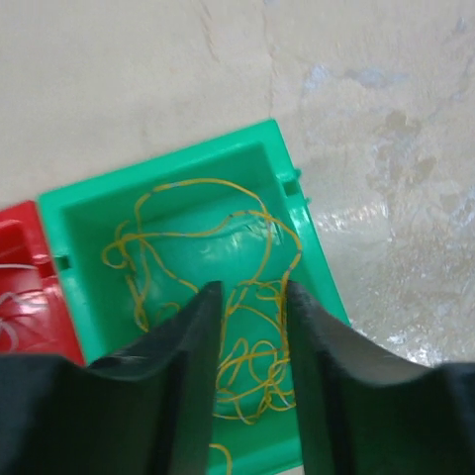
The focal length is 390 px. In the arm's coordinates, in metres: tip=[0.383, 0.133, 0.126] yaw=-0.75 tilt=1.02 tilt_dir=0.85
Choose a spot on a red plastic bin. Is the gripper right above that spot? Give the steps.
Red plastic bin: at (23, 299)
Spot straight below the gripper: (261, 293)
Error right in the image ≈ -0.158 m
Error up in the image ≈ -0.005 m
Image right, in the arm's axes = (cos(yaw), sin(yaw)) = (cos(-0.75), sin(-0.75)) = (0.732, -0.682)
Image up, in the arm's axes = (-sin(yaw), cos(yaw)) = (0.682, 0.732)
Move = error right * image right + error up * image up = -0.158 * (0.732, -0.682) + (-0.005) * (0.682, 0.732) = (-0.119, 0.104) m
Goal = tip + move = (0.383, 0.133) + (-0.119, 0.104) = (0.264, 0.237) m
Length of the move = sqrt((-0.119)^2 + 0.104^2) = 0.158 m
Lined up (within 0.02 m)? 0.158 >= 0.02, so no
